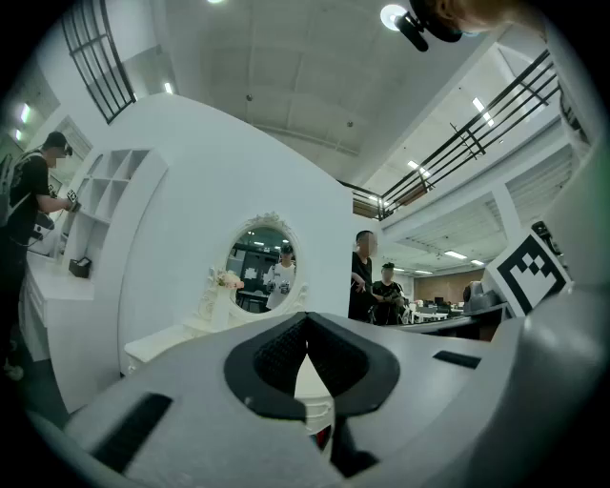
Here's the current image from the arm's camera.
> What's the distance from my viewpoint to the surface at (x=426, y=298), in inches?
215 in or so.
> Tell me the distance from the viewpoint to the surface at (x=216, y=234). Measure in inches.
It's about 33 in away.
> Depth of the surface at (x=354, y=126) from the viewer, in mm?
About 3670 mm.
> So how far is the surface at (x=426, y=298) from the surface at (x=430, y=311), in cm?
Close to 137 cm.
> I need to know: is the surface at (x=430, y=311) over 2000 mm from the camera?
Yes.
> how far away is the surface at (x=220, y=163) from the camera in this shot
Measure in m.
I'd estimate 1.01 m.
